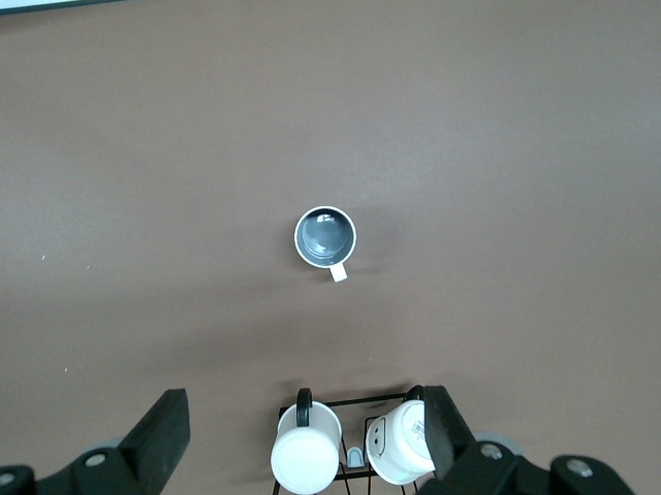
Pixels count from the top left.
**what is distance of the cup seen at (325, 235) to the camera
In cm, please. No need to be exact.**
62 centimetres

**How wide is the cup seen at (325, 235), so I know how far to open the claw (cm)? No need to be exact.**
9 centimetres

